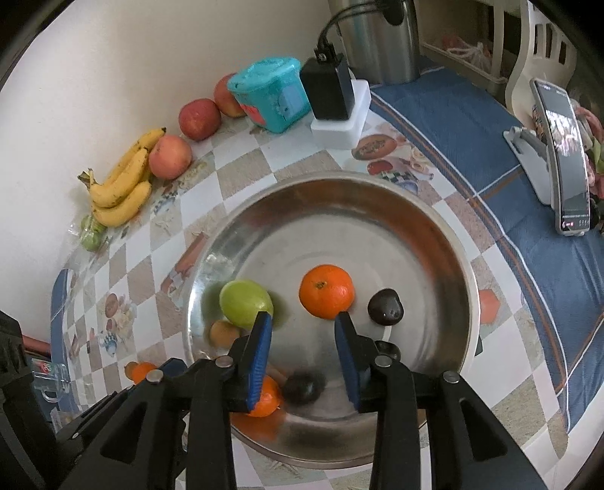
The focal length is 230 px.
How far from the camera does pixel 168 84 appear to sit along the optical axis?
0.909ft

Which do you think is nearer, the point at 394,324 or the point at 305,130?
the point at 394,324

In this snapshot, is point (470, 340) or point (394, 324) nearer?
point (470, 340)

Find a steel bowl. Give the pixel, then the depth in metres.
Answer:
(446, 241), 0.140 metres

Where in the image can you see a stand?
[532,167]

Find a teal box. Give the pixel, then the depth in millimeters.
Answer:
(268, 94), 215 millimeters

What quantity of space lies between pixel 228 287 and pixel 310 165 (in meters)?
0.154

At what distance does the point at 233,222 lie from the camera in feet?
0.663

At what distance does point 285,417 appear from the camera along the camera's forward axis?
15.8cm

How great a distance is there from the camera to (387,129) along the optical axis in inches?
8.87

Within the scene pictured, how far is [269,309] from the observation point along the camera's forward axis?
175 millimetres

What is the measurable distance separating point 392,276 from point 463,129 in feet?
0.695

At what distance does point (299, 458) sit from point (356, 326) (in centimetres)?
11.2

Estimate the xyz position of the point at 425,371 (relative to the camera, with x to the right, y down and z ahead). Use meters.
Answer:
(0.092, 0.083, 0.138)

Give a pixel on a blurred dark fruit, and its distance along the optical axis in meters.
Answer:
(304, 386), 0.166 meters

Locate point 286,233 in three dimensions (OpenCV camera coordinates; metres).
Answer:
(-0.013, -0.023, 0.215)

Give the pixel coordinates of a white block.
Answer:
[339,133]

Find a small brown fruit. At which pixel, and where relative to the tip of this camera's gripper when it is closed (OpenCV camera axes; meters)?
[224,333], offset (-0.066, 0.026, 0.052)

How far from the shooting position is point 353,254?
0.192 meters

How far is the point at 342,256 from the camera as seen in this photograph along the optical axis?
0.637 feet

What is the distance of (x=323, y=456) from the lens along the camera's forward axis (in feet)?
0.388

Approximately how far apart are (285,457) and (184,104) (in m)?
0.523
